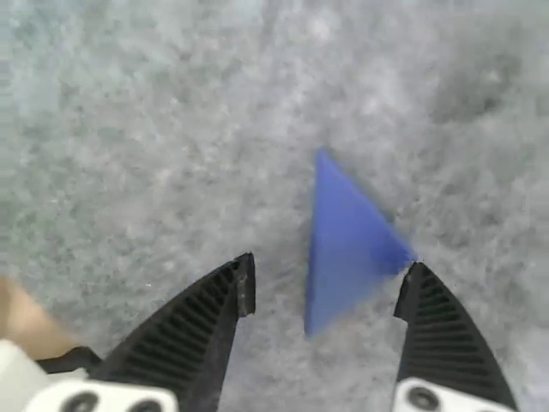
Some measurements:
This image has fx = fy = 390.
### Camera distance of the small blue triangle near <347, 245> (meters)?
About 0.124 meters.

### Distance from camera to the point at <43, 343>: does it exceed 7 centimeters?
Yes.

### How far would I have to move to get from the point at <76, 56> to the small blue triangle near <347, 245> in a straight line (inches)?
About 3.7 inches.

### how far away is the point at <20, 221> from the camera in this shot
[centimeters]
About 11.9 centimeters.

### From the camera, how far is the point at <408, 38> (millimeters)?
About 108 millimeters.

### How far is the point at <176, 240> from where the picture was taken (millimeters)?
About 125 millimeters.

